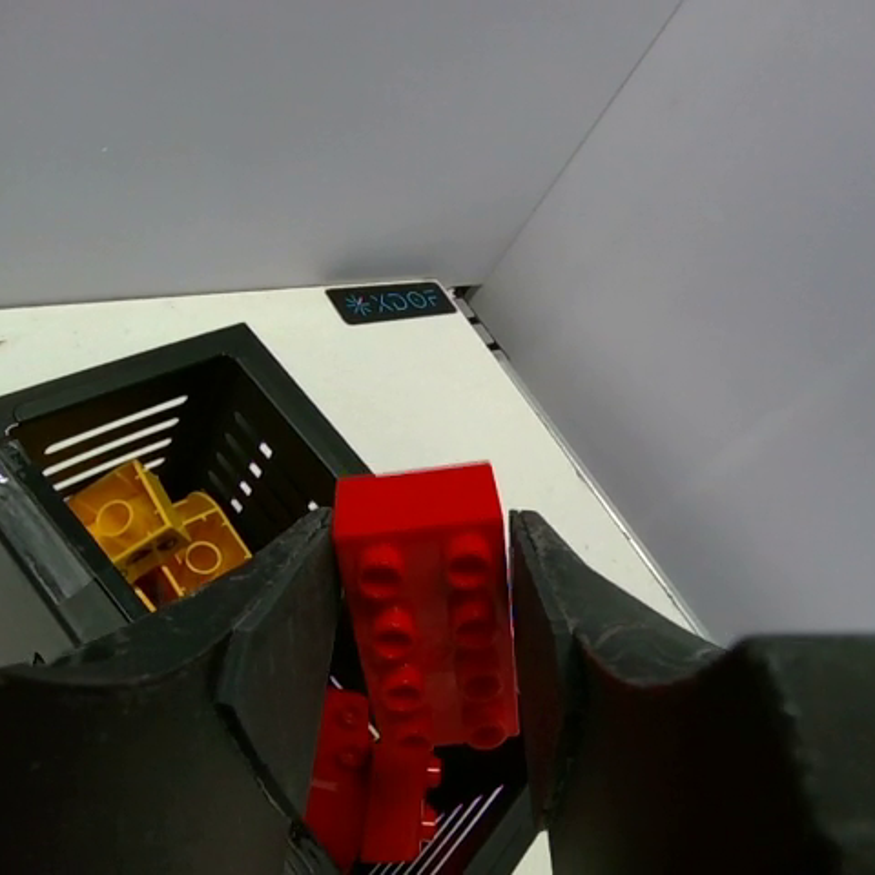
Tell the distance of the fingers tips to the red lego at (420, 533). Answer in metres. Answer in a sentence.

The distance separating the red lego at (420, 533) from the fingertips is 0.022m.

